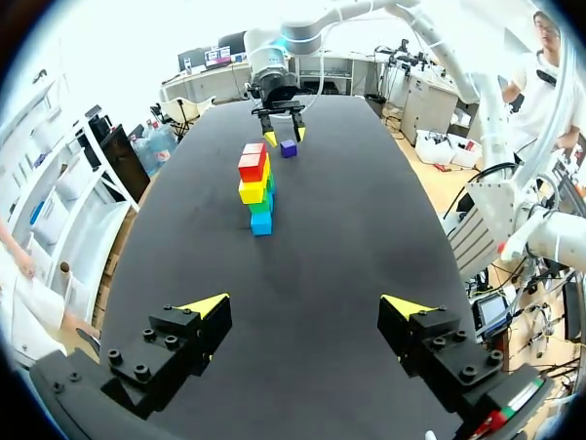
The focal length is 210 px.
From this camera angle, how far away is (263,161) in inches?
12.47

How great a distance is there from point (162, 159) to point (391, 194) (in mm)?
2252

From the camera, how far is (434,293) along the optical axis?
0.260 m

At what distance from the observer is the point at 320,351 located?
0.233 m

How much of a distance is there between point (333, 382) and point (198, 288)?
25.0cm

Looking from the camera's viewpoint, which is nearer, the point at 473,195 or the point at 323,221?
the point at 323,221

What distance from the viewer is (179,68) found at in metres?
2.182

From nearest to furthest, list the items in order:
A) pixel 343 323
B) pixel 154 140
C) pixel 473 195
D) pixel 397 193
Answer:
pixel 343 323
pixel 397 193
pixel 473 195
pixel 154 140

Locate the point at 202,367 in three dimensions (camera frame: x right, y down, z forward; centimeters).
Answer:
(-3.9, 6.1, 6.3)

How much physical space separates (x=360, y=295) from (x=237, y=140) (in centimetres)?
51.7

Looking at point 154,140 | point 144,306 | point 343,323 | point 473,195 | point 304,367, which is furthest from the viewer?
point 154,140

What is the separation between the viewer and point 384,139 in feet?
1.729

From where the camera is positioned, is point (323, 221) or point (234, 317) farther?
point (323, 221)

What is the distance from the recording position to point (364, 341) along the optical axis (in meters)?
0.234

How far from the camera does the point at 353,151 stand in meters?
0.487

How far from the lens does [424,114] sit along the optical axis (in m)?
1.512

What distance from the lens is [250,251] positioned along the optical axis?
33.6 centimetres

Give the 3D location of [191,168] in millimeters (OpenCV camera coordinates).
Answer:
(-274, -139, 493)

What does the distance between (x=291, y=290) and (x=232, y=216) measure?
7.21 inches

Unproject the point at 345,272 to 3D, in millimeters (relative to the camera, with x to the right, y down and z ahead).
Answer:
(80, 81, 301)

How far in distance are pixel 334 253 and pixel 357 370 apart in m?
0.186

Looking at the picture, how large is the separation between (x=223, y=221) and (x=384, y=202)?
0.316 m

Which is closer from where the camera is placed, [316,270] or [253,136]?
[316,270]
